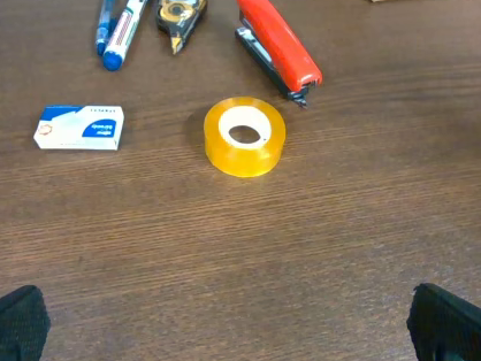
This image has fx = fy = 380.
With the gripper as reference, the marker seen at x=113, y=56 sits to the left.
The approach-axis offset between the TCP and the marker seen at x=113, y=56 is 22.7 centimetres.
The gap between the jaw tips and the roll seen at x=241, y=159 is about 14.6 centimetres.
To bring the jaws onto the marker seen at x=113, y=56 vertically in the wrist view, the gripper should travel 2.6 centimetres up.
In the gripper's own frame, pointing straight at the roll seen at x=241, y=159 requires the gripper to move down.
